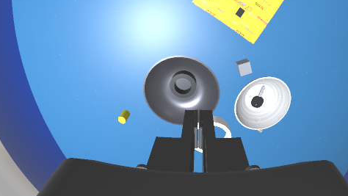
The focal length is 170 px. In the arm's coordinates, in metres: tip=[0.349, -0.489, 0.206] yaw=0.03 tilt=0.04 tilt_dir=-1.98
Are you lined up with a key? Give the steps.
Key: at (258, 99)
Going straight down, the gripper lands at: (201, 50)
Gap right in the picture ≈ 0.118 m
Gap up in the picture ≈ -0.098 m
Picture right, in the arm's axes = (cos(yaw), sin(yaw)) = (cos(0.03), sin(0.03)) = (1.000, 0.030)
Picture up, in the arm's axes = (-sin(yaw), cos(yaw)) = (-0.030, 1.000)
Move = gap right × picture right + gap up × picture up = 0.118 × (1.000, 0.030) + (-0.098) × (-0.030, 1.000) = (0.121, -0.094) m
New position = tip + move = (0.349, -0.489) + (0.121, -0.094) = (0.470, -0.583) m
Distance to move = √(0.121² + (-0.094)²) = 0.153 m
Lined up (within 0.02 m)? 0.153 ≥ 0.02, so no
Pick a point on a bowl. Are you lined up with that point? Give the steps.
Bowl: at (172, 103)
Going straight down, the gripper lands at: (201, 50)
Gap right in the picture ≈ -0.058 m
Gap up in the picture ≈ -0.109 m
Picture right, in the arm's axes = (cos(yaw), sin(yaw)) = (cos(0.03), sin(0.03)) = (1.000, 0.030)
Picture up, in the arm's axes = (-sin(yaw), cos(yaw)) = (-0.030, 1.000)
Move = gap right × picture right + gap up × picture up = -0.058 × (1.000, 0.030) + (-0.109) × (-0.030, 1.000) = (-0.055, -0.111) m
New position = tip + move = (0.349, -0.489) + (-0.055, -0.111) = (0.294, -0.600) m
Distance to move = √((-0.055)² + (-0.111)²) = 0.124 m
Lined up (within 0.02 m)? 0.124 ≥ 0.02, so no
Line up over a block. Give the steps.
Block: at (244, 67)
Going straight down, the gripper lands at: (201, 50)
Gap right in the picture ≈ 0.076 m
Gap up in the picture ≈ -0.024 m
Picture right, in the arm's axes = (cos(yaw), sin(yaw)) = (cos(0.03), sin(0.03)) = (1.000, 0.030)
Picture up, in the arm's axes = (-sin(yaw), cos(yaw)) = (-0.030, 1.000)
Move = gap right × picture right + gap up × picture up = 0.076 × (1.000, 0.030) + (-0.024) × (-0.030, 1.000) = (0.077, -0.022) m
New position = tip + move = (0.349, -0.489) + (0.077, -0.022) = (0.426, -0.511) m
Distance to move = √(0.077² + (-0.022)²) = 0.080 m
Lined up before moving (within 0.02 m)? 0.080 ≥ 0.02, so no
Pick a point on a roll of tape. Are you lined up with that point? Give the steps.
Roll of tape: at (183, 92)
Going straight down, the gripper lands at: (201, 50)
Gap right in the picture ≈ -0.033 m
Gap up in the picture ≈ -0.078 m
Picture right, in the arm's axes = (cos(yaw), sin(yaw)) = (cos(0.03), sin(0.03)) = (1.000, 0.030)
Picture up, in the arm's axes = (-sin(yaw), cos(yaw)) = (-0.030, 1.000)
Move = gap right × picture right + gap up × picture up = -0.033 × (1.000, 0.030) + (-0.078) × (-0.030, 1.000) = (-0.031, -0.079) m
New position = tip + move = (0.349, -0.489) + (-0.031, -0.079) = (0.318, -0.568) m
Distance to move = √((-0.031)² + (-0.079)²) = 0.085 m
Lined up (within 0.02 m)? 0.085 ≥ 0.02, so no
